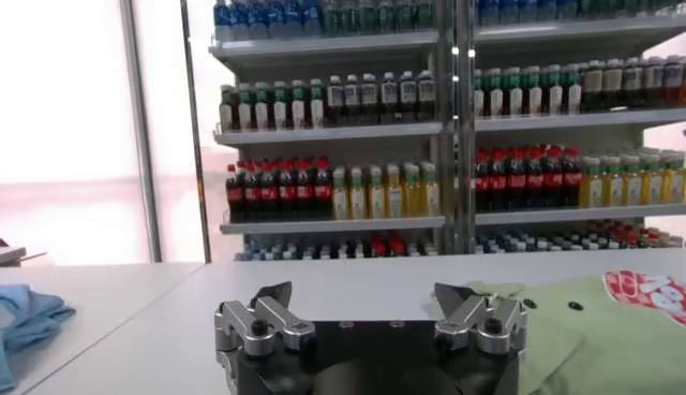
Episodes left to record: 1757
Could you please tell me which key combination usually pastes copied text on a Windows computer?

Ctrl+V.

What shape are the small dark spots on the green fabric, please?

Round or oval.

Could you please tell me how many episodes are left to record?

There are 1757 episodes left to record.

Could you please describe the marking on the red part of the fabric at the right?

White, letter-like markings.

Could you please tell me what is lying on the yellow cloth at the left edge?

That cloth is blue, not yellow.

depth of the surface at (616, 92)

1.32 metres

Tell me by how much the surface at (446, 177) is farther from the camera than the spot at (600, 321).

0.99 metres

